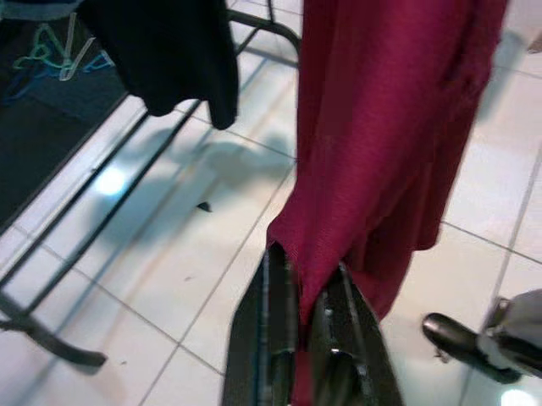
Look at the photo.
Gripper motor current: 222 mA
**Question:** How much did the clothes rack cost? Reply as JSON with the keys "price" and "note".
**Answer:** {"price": null, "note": "The photo doesn't show what the rack cost, so I can't tell."}

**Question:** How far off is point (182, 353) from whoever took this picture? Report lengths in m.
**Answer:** 0.750m

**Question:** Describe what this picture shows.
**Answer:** A gripper holds a dark red cloth above a white tiled floor, beside a metal rack with dark fabric hanging over it and some hangers in the corner.

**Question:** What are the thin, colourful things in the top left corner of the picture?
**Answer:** They look like clothes hangers.

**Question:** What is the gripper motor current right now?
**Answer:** It's 222 mA.

